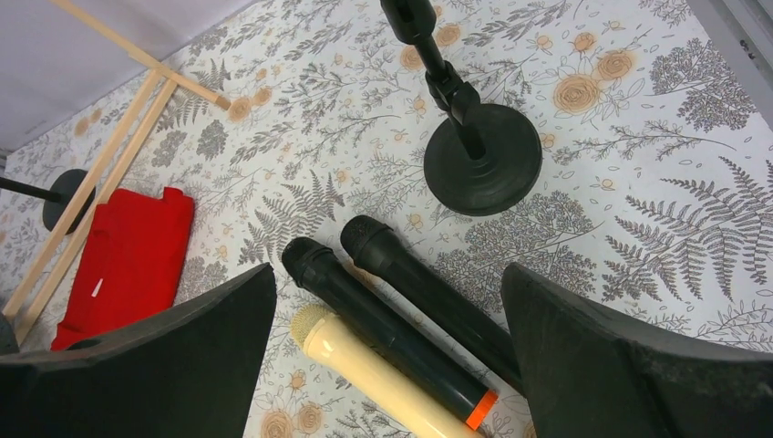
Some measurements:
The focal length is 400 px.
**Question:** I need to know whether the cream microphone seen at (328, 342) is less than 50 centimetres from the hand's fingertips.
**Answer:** yes

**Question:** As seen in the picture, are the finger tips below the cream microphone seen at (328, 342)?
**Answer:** no

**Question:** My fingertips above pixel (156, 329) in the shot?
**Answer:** yes

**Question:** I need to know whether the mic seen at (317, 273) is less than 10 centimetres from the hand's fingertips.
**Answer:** no

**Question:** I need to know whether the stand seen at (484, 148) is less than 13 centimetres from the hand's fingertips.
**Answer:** no

